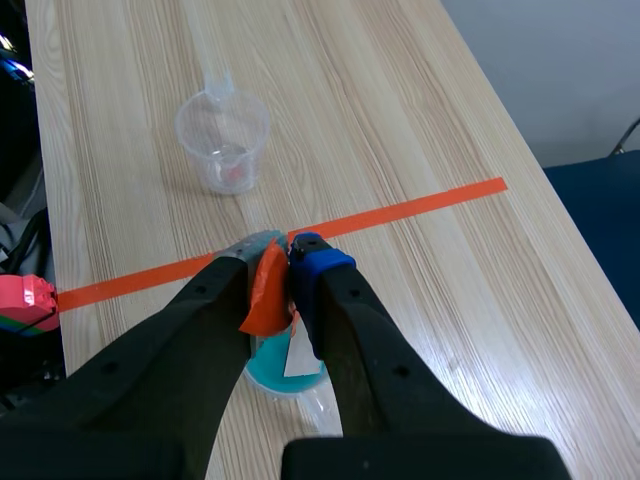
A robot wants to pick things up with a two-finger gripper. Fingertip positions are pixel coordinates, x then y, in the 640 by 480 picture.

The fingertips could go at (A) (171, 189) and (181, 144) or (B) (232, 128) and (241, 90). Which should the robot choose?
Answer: B

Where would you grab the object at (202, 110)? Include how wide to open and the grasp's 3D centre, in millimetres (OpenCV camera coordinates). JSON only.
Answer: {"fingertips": [[159, 158], [211, 136]], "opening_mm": 58, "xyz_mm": [-147, -95, 407]}

